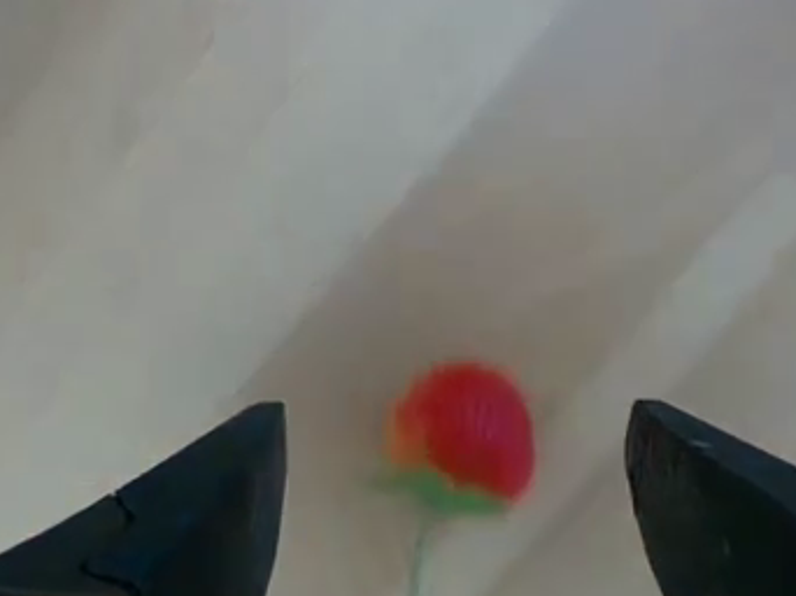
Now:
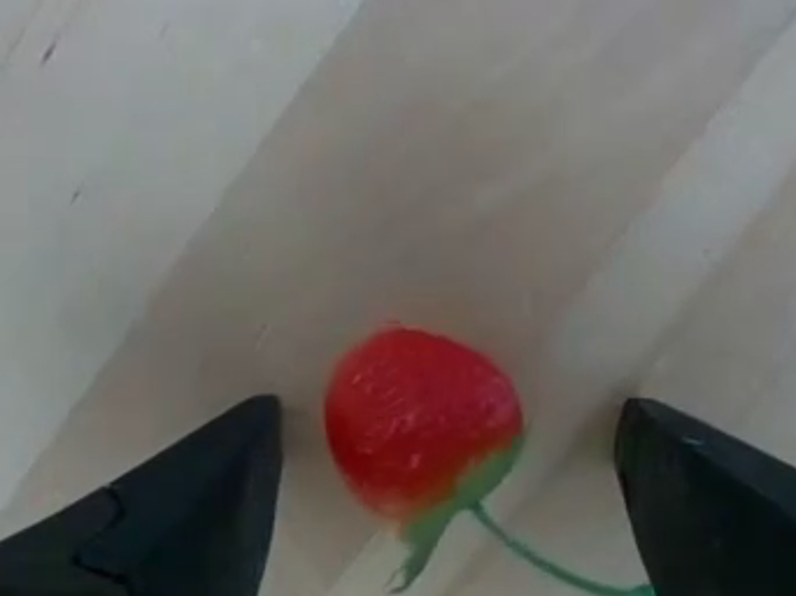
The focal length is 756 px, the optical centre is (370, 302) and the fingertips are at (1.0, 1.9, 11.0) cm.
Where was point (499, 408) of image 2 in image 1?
[518, 445]
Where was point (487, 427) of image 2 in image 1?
[508, 456]
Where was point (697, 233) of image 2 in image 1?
[693, 321]
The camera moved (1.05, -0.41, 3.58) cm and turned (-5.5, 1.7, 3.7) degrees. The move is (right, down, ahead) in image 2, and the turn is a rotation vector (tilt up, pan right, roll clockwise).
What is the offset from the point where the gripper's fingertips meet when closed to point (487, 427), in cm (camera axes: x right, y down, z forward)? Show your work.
Same point in image 1: (508, 456)
Lens distortion: small
Without the rotation = (508, 456) rotated by (5.5, -1.7, -3.7) degrees = (490, 373)
Shift in y = 373 − 427 = -54 px
Pixels from centre = 373 − 302 = 71 px
Depth = (focal length × move down − pixels from centre × move ahead) ÷ shift = (756 × (-0.41) − 71 × 3.58) ÷ (-54) = (-309.96 − 254.18) ÷ (-54) = -564.14 ÷ (-54) = 10.4 cm
Right of the camera = (x − centre x) × depth ÷ focal length = (487 − 370) × 10.4 ÷ 756 = 1.6 cm
Down from the camera = (y − centre y) × depth ÷ focal length = (427 − 302) × 10.4 ÷ 756 = 1.7 cm
Offset = (right, down, depth) − fingertips = (1.6, 1.7, 10.4) − (1.0, 1.9, 11.0) = (0.6, -0.2, -0.6) cm
Between the fingers? yes
